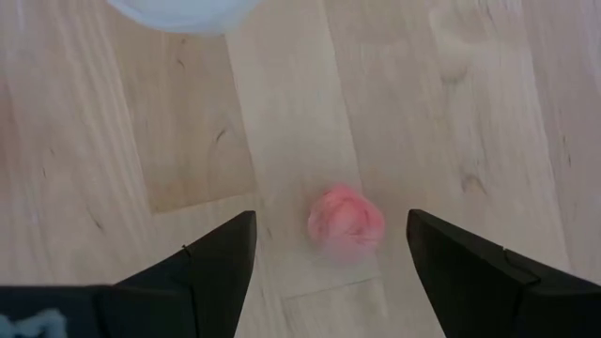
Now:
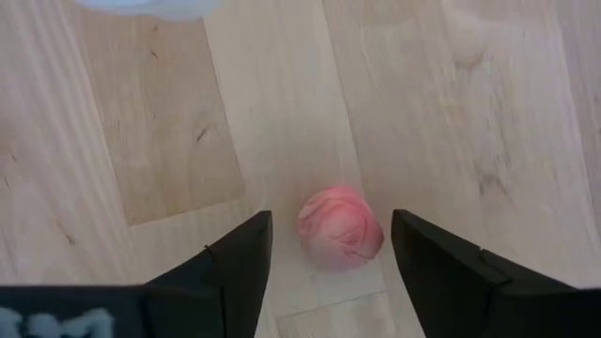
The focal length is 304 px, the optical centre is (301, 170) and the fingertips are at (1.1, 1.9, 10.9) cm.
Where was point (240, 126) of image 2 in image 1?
[255, 128]
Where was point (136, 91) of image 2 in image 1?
[163, 95]
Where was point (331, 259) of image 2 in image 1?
[336, 249]
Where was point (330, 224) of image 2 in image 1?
[335, 217]
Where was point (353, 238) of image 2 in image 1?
[355, 230]
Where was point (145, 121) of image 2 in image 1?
[170, 122]
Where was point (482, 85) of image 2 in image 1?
[464, 98]
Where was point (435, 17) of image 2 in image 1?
[425, 38]
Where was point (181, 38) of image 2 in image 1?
[206, 50]
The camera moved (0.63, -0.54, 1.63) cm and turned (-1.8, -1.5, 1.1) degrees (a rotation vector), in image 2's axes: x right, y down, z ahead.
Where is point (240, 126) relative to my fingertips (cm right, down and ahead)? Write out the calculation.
Match in image 1: (255, 128)
Lens distortion: small
Corrected for the turn = (255, 128) rotated by (1.8, 1.5, -1.1) degrees = (262, 119)
Disparity in x = 262 - 240 = 22 px
Pixels from centre = 262 - 301 = -39 px
Depth = (focal length * move right - pixels from centre * move ahead) / disparity = (304 * 0.63 - (-39) * 1.63) / 22 = (191.52 - (-63.57)) / 22 = 255.09 / 22 = 11.6 cm
Right of the camera = (x - centre x) * depth / focal length = (240 - 301) * 11.6 / 304 = -2.3 cm
Down from the camera = (y - centre y) * depth / focal length = (126 - 170) * 11.6 / 304 = -1.7 cm
From the fingertips = (right, down, depth) - fingertips = (-2.3, -1.7, 11.6) - (1.1, 1.9, 10.9) = (-3.4, -3.6, 0.7) cm
If I closed now, would that point be between the fingertips? no
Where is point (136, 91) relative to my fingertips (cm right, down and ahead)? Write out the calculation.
Match in image 1: (163, 95)
Lens distortion: small
Corrected for the turn = (163, 95) rotated by (1.8, 1.5, -1.1) degrees = (170, 88)
Disparity in x = 170 - 136 = 34 px
Pixels from centre = 170 - 301 = -131 px
Depth = (focal length * move right - pixels from centre * move ahead) / disparity = (304 * 0.63 - (-131) * 1.63) / 34 = (191.52 - (-213.53)) / 34 = 405.05 / 34 = 11.9 cm
Right of the camera = (x - centre x) * depth / focal length = (136 - 301) * 11.9 / 304 = -6.5 cm
Down from the camera = (y - centre y) * depth / focal length = (91 - 170) * 11.9 / 304 = -3.1 cm
From the fingertips = (right, down, depth) - fingertips = (-6.5, -3.1, 11.9) - (1.1, 1.9, 10.9) = (-7.6, -5.0, 1.0) cm
If I closed now, would that point be between the fingertips? no
